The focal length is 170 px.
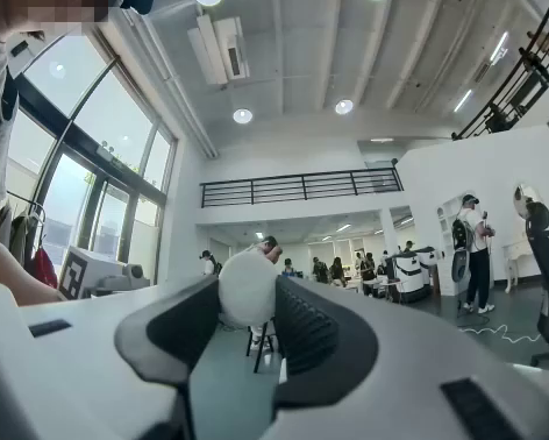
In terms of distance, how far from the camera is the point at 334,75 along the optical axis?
12.315ft

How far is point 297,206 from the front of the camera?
470.6 cm

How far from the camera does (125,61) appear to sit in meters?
1.677

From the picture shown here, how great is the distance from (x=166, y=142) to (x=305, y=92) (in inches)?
173.06

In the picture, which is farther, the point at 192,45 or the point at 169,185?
the point at 169,185

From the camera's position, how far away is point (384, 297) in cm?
436.2

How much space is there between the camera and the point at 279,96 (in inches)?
175.56

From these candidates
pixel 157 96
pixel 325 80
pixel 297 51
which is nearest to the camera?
pixel 157 96

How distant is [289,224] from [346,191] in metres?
1.882

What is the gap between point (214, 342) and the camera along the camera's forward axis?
236.6 centimetres

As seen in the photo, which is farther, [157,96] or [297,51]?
[297,51]

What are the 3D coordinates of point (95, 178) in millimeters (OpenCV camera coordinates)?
(-2708, -526, 1823)

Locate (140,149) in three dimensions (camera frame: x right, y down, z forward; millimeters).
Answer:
(-2719, -1362, 2744)

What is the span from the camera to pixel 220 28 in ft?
6.588

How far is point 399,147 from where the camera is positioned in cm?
558.9

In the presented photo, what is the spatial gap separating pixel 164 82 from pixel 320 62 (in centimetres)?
404.1

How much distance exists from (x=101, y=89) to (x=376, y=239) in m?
8.506

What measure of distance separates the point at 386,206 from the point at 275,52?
5049 millimetres

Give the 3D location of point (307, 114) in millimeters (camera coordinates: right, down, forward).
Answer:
(1257, -3638, 5469)

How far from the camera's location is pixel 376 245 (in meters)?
6.110

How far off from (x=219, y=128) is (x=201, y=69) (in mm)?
2496

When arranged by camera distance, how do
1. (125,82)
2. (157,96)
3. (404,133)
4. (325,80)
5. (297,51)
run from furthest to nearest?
(404,133)
(325,80)
(297,51)
(157,96)
(125,82)

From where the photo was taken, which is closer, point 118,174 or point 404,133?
point 118,174
